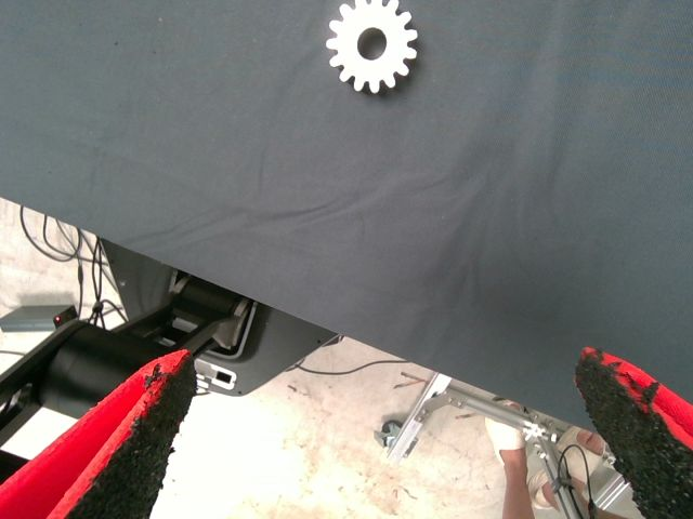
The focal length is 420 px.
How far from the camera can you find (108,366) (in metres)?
0.521

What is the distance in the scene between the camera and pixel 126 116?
27.5cm

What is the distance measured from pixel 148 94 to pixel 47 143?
0.082m

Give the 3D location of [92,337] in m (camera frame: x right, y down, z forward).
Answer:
(-0.350, 0.113, 0.553)

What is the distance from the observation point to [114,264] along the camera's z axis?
37.02 inches

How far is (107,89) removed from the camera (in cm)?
26.9

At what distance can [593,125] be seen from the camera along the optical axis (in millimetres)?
257

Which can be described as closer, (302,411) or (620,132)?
(620,132)

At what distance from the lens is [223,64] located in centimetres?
26.3

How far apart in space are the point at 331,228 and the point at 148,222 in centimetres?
13.3

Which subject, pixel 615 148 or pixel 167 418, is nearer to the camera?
pixel 167 418

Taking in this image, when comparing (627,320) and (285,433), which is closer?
(627,320)

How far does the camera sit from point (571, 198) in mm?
275

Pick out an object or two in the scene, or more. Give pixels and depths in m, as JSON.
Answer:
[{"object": "larger gear", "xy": [373, 43], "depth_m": 0.237}]

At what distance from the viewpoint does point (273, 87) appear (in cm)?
26.5

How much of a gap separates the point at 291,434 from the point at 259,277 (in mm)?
1237

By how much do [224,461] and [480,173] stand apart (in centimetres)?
147.8

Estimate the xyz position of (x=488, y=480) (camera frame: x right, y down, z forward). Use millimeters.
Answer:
(466, 781, 1415)
